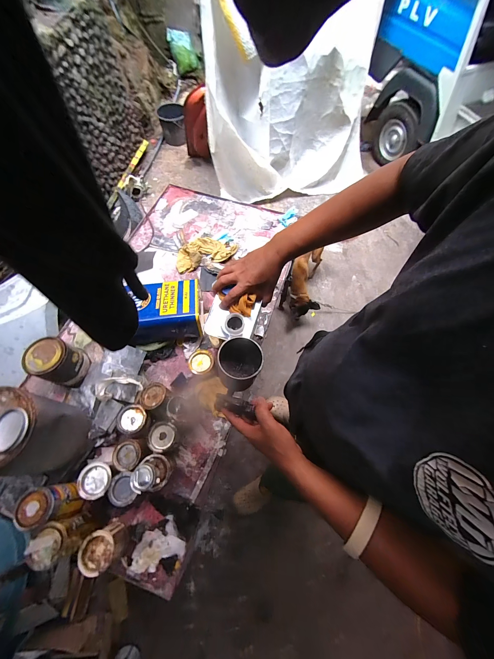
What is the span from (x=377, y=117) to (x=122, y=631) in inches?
137.18

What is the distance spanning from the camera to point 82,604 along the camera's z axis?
1.020 m

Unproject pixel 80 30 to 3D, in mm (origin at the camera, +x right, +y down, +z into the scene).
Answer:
(-1046, -1881, 1584)

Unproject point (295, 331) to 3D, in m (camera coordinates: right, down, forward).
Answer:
(0.305, 0.010, 1.577)

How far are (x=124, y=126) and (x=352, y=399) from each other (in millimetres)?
2738

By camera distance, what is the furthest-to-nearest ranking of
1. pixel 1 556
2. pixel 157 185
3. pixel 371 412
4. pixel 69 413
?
pixel 157 185, pixel 1 556, pixel 69 413, pixel 371 412

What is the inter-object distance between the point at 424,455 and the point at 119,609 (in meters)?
1.494

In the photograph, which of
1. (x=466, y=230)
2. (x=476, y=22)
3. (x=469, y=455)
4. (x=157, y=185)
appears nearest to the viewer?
(x=469, y=455)

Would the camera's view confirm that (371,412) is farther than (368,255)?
No

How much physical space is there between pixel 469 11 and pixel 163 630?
139.29 inches

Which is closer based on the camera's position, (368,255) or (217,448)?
(217,448)

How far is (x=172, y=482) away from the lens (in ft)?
2.106

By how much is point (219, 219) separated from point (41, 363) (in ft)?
2.598

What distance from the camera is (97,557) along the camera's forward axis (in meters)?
0.527

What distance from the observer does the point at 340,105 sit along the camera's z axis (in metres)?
1.794

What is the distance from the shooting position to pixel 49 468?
576 millimetres

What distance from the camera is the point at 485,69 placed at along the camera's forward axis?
5.016 feet

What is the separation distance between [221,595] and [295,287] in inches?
58.03

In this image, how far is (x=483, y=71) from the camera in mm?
1537

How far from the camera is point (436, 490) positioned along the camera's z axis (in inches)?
8.97

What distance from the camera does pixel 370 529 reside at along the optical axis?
33.6cm

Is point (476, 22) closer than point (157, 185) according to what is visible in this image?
Yes

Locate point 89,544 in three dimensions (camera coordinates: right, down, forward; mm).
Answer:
(-332, 454, 533)
